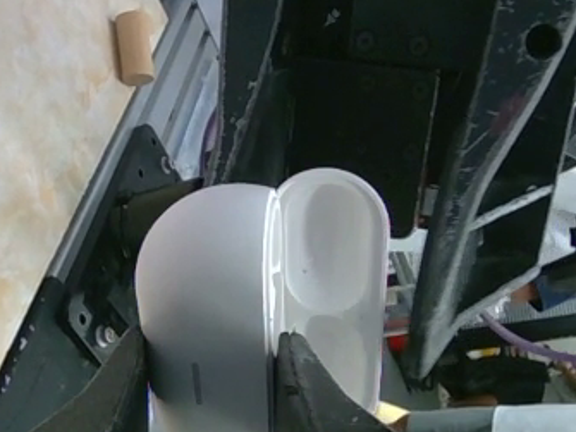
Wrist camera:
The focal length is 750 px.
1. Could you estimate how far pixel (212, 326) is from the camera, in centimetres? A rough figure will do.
12 centimetres.
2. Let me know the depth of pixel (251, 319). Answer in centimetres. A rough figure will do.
12 centimetres.
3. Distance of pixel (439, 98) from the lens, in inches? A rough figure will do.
8 inches.
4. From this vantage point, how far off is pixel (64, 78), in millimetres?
481 millimetres.
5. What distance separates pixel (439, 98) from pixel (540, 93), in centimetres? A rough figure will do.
4 centimetres.
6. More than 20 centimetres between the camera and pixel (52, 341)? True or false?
True.
